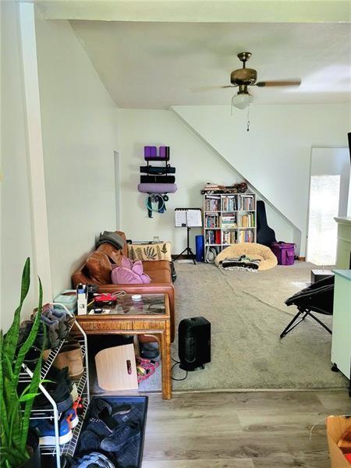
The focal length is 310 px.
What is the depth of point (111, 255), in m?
3.532
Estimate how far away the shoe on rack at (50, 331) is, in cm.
162.6
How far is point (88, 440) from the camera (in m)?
1.703
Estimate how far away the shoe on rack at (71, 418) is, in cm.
146.4
